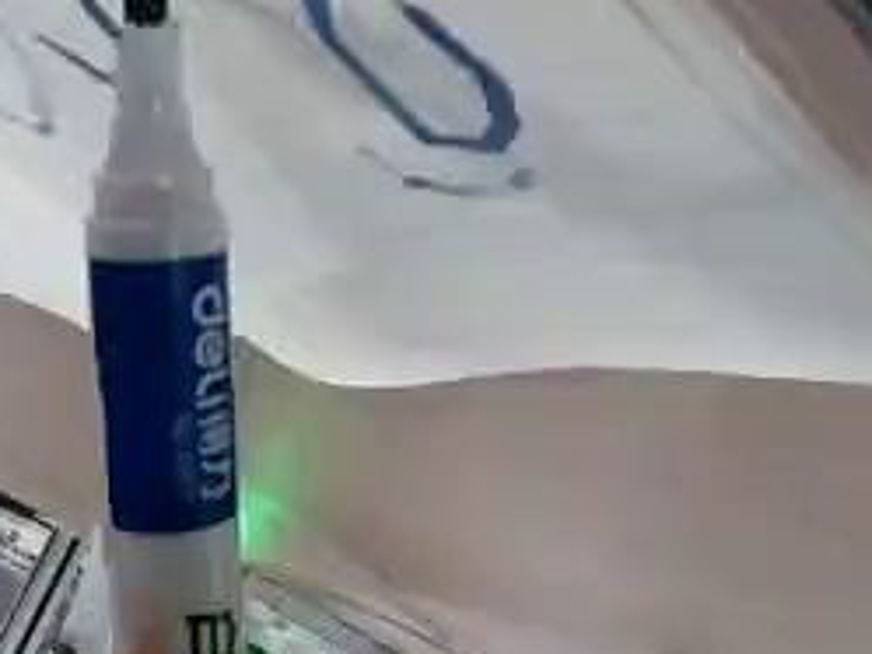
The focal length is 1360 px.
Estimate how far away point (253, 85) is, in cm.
14.7
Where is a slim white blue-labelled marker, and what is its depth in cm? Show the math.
Location: (159, 225)
Endpoints: (110, 520), (235, 513)
Size in pixels = √((235 - 110)² + (520 - 513)²) = 125 px
Real size ≈ 1.2 cm
Depth = focal length × real size / size in pixels = 1360 × 1.2 / 125 = 13.1 cm
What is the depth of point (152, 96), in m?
0.123
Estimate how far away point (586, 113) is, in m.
0.123
